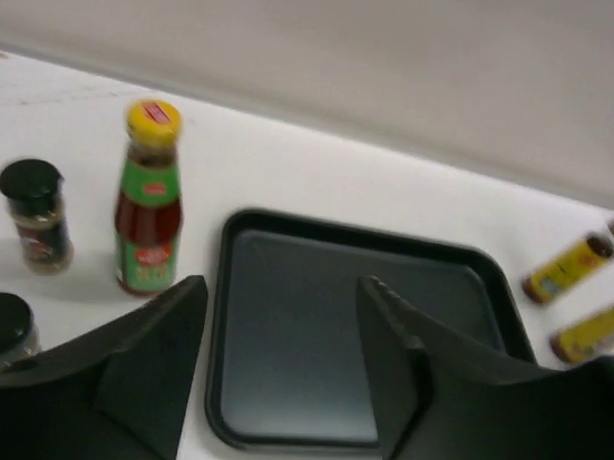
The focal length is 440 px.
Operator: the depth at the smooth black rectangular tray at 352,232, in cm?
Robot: Around 49.5 cm
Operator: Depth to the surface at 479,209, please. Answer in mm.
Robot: Around 636 mm
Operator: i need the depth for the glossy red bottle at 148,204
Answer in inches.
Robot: Around 11.6 in
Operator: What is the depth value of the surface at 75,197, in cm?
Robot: Around 42.3 cm
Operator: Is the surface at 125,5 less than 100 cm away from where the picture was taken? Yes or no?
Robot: Yes
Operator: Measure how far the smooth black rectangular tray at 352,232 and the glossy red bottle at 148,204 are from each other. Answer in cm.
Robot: Around 25.7 cm
